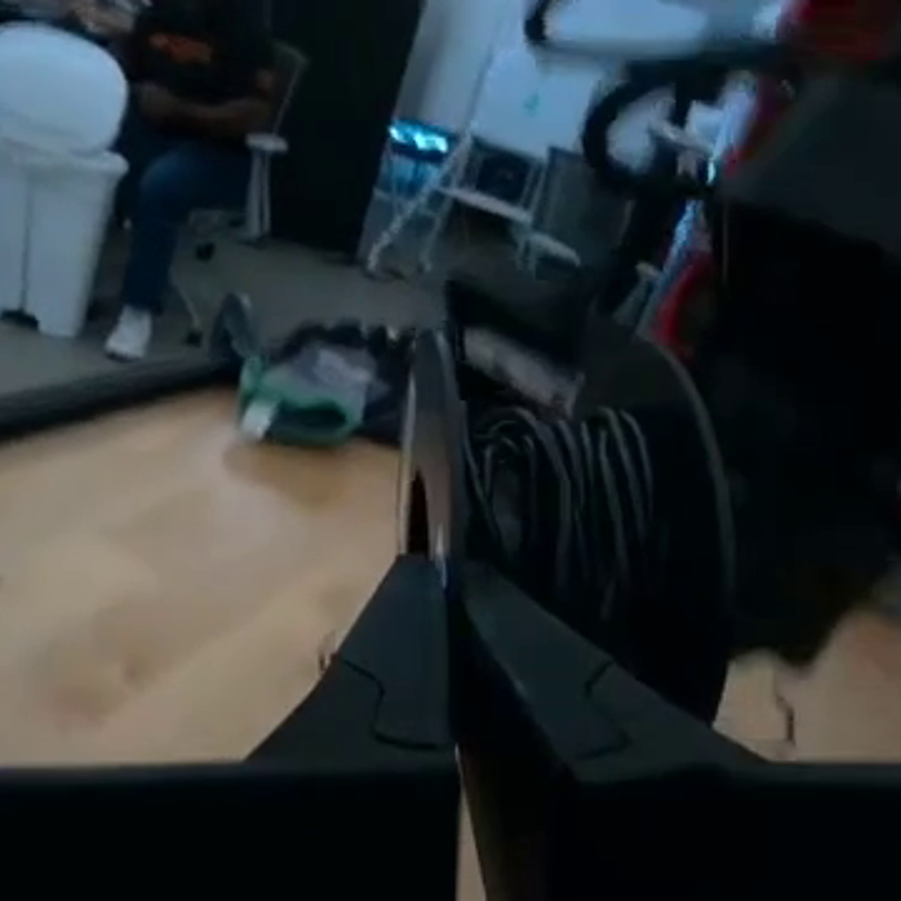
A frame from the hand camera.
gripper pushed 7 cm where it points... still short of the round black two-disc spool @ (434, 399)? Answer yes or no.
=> No
